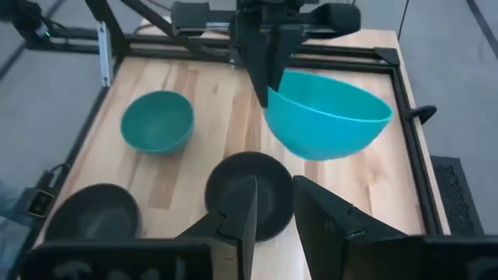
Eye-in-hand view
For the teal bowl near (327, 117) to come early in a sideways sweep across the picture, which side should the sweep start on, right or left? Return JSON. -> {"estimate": "right"}
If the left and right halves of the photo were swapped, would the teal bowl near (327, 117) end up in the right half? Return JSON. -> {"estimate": "no"}
